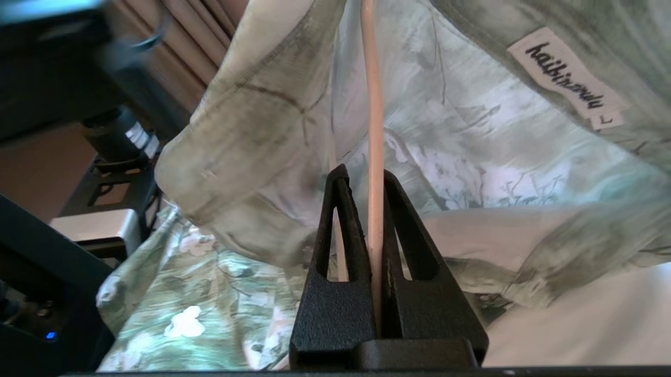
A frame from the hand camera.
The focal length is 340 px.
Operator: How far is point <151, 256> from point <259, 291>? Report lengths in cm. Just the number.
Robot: 16.4
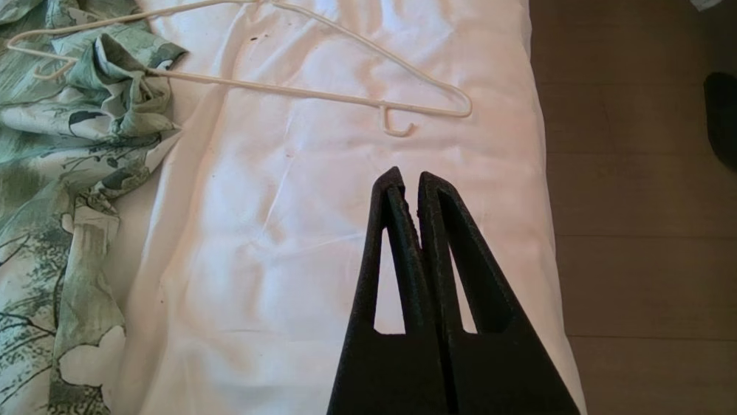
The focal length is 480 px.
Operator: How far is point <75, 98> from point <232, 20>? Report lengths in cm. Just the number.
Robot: 14.3
